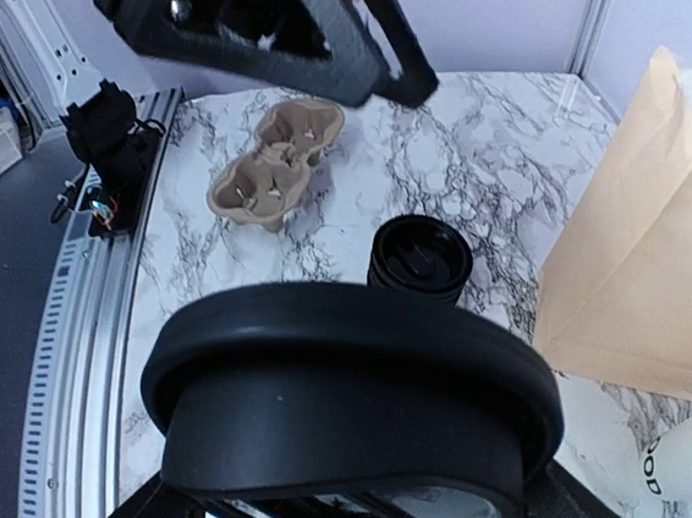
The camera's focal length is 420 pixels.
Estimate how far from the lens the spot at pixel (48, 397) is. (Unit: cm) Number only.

35.6

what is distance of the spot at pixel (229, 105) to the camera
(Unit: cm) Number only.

60.9

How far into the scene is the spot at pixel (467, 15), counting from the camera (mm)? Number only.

600

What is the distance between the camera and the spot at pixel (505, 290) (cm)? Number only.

40.9

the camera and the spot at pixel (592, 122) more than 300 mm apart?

yes

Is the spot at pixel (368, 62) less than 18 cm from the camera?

yes

